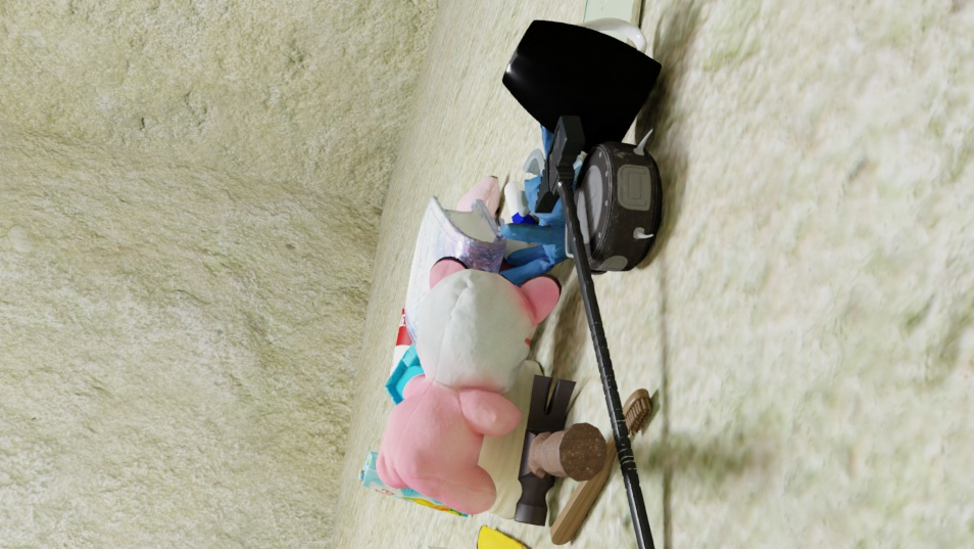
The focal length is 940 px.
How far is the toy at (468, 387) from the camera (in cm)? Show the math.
Opposite edges: (495, 273), (427, 496)
Real size ≈ 20.0 cm
Apparent size = √((495 − 427)² + (496 − 273)²) = 233 px
Distance from the camera = focal length × real size ÷ apparent size = 940 × 20.0 ÷ 233 = 80.7 cm
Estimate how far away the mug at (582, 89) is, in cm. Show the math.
Opposite edges: (515, 49), (638, 114)
Real size ≈ 10.6 cm
Apparent size = √((638 − 515)² + (114 − 49)²) = 139 px
Distance from the camera = focal length × real size ÷ apparent size = 940 × 10.6 ÷ 139 = 71.7 cm
